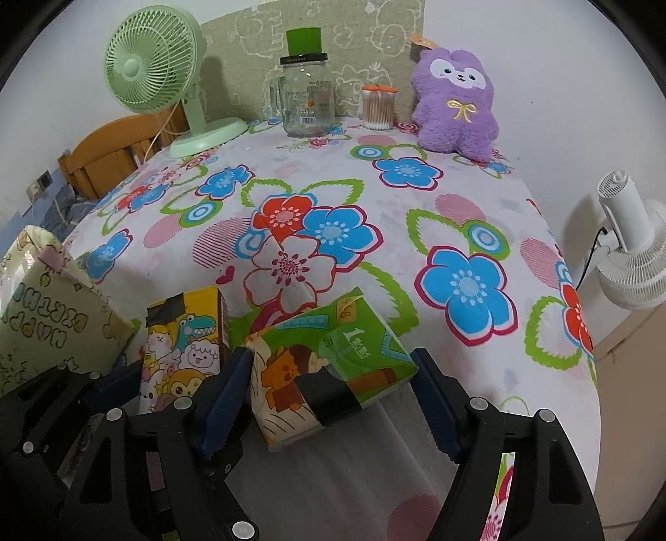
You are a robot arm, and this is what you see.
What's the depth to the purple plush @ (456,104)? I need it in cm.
About 26.2 cm

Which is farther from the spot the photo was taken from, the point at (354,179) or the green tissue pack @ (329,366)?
The point at (354,179)

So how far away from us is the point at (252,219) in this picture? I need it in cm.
About 22.2 cm

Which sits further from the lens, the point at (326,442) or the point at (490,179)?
The point at (490,179)

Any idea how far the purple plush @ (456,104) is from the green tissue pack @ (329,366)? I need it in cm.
About 37.3 cm

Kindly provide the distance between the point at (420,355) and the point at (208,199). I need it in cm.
About 26.6 cm

